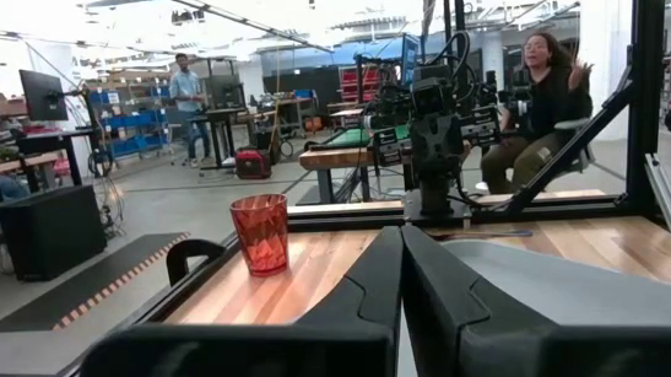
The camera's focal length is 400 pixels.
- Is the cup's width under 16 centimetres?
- yes
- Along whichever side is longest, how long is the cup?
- 13.3 centimetres
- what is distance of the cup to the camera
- 60.9 centimetres
